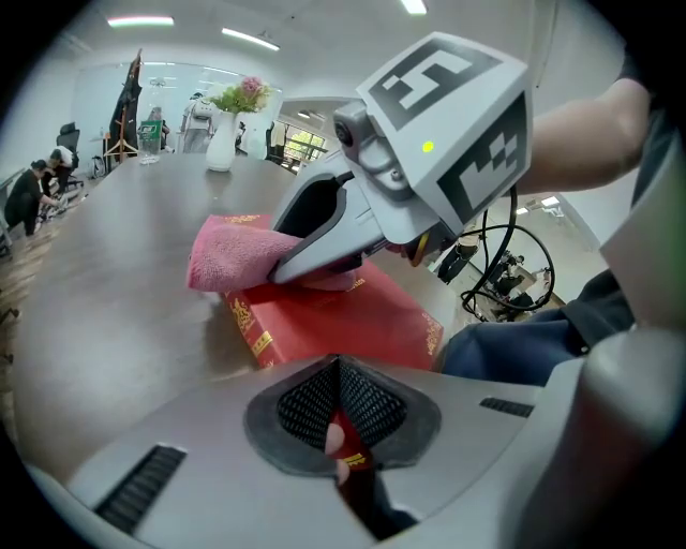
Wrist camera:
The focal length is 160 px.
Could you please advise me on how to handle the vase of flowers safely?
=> Please grip the vase gently around its body and keep it upright so that it doesn't tip over.
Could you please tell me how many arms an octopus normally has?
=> Eight arms.
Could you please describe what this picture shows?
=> In a bright office, a gripper with black-and-white markers holds a pink cloth against a red book with gold decoration, seen from a second gripper in the foreground, with a person's arm at the right and a white vase of flowers farther down the table.
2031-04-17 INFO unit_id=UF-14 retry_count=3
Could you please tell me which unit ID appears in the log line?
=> The unit ID in the log line is UF-14.
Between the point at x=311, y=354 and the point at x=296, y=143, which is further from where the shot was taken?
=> point at x=296, y=143
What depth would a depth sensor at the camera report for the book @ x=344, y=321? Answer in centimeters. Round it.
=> 14
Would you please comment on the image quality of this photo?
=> The scene is brightly lit and fairly clear, though the wide-angle lens bends it and darkens the corners.
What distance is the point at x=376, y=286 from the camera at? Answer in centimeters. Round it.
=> 19
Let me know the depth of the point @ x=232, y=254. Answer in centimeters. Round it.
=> 11
